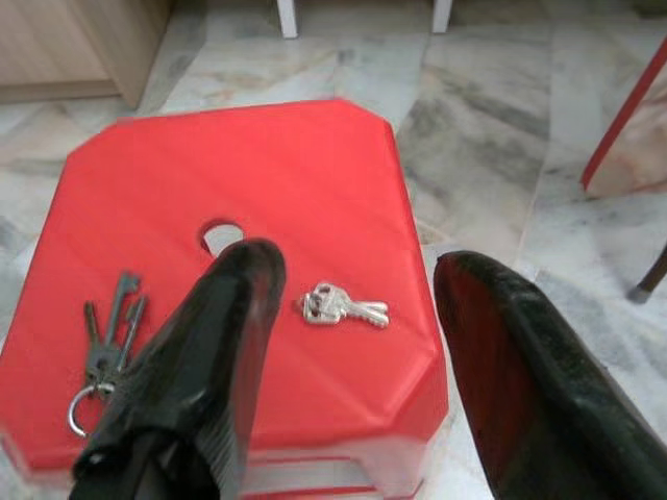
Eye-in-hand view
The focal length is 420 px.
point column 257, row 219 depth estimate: 28 centimetres
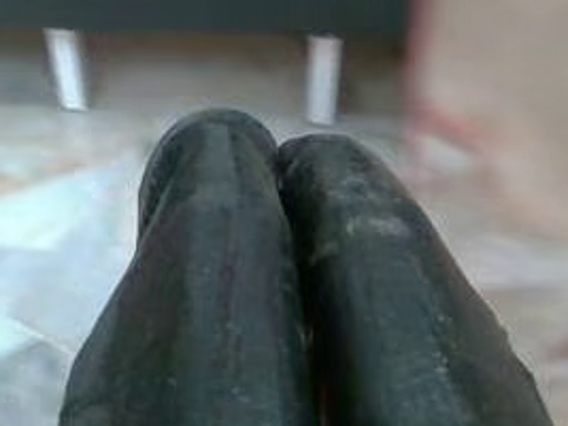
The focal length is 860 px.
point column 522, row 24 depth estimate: 39 centimetres
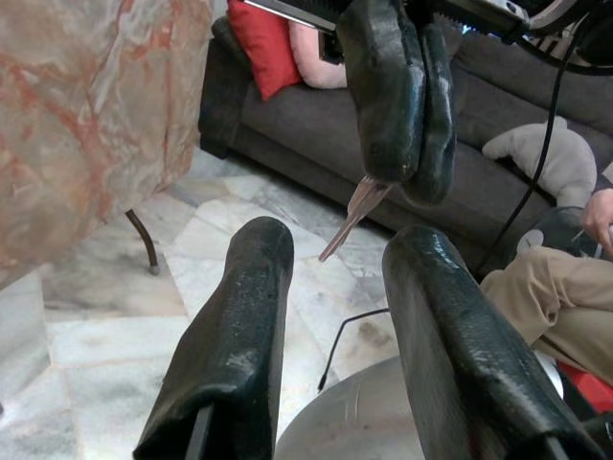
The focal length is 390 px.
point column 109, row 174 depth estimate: 75 centimetres
